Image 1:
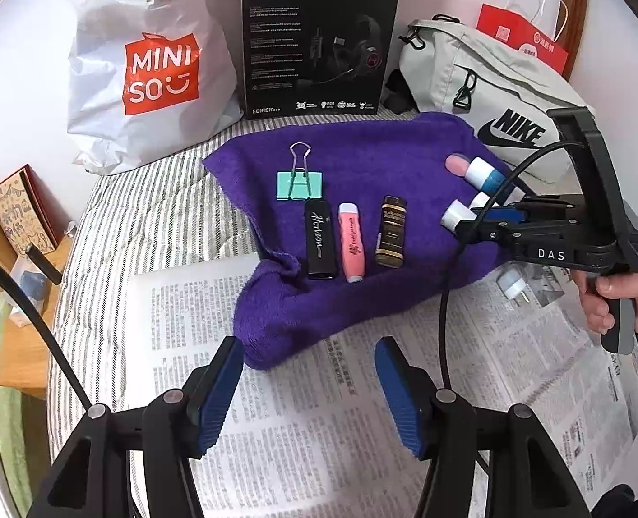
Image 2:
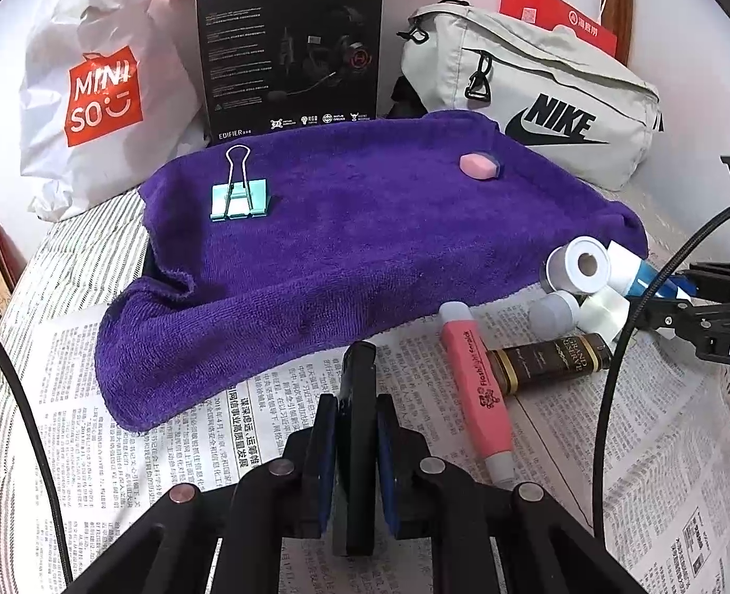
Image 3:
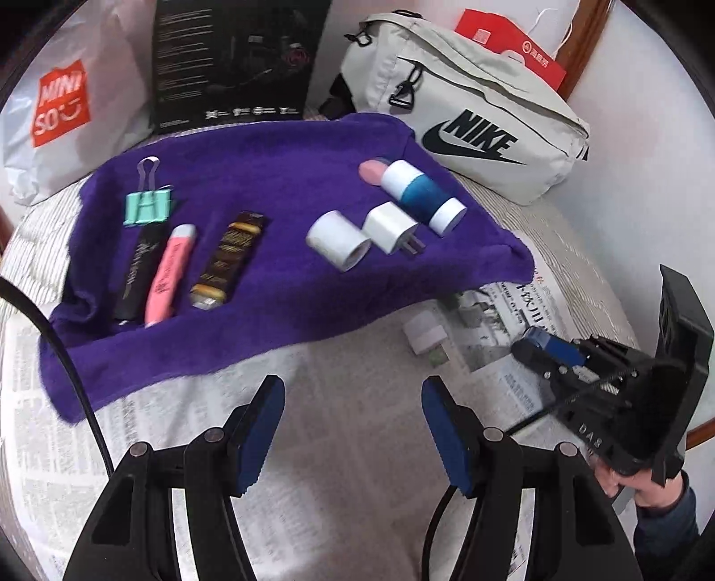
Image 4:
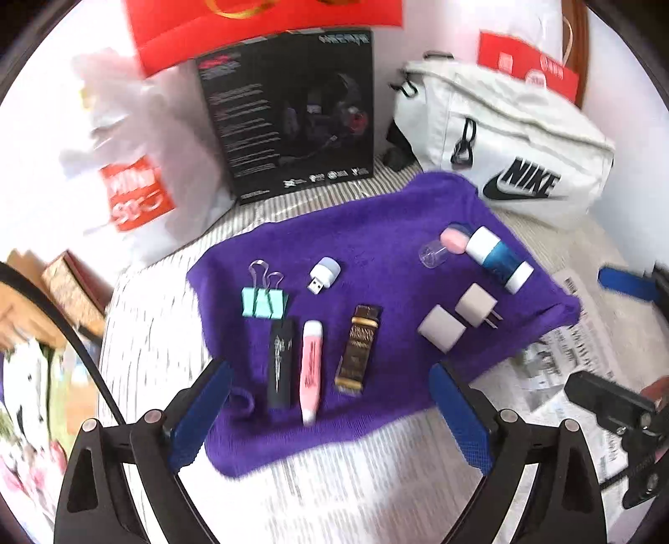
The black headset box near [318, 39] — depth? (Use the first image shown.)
0.284 metres.
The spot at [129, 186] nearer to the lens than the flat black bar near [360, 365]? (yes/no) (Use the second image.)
No.
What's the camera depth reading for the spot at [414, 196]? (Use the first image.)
0.274 metres.
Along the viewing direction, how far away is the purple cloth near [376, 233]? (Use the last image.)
0.286 metres.
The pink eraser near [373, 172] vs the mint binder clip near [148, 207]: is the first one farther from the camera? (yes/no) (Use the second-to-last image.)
Yes.
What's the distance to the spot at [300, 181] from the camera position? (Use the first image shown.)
0.251 metres.
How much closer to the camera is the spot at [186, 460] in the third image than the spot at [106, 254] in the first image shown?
0.154 metres.
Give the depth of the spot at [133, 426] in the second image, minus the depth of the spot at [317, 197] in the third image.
-0.113 metres.
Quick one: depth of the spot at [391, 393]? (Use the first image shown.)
0.089 metres.
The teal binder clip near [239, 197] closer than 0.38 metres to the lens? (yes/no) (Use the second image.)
Yes.
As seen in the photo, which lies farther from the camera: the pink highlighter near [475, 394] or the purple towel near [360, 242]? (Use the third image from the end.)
The purple towel.
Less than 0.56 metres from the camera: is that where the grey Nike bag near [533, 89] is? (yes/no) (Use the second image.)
Yes.
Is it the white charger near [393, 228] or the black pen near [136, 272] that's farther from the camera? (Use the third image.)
The white charger.
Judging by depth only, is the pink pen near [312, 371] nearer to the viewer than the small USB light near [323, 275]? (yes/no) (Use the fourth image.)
Yes.
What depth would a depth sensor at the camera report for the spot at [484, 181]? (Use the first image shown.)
0.274 metres.
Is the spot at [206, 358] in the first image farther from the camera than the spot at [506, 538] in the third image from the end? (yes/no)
Yes.
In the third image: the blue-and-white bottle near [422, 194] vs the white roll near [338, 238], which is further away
The blue-and-white bottle.
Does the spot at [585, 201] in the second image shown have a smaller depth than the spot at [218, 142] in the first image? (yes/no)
Yes.
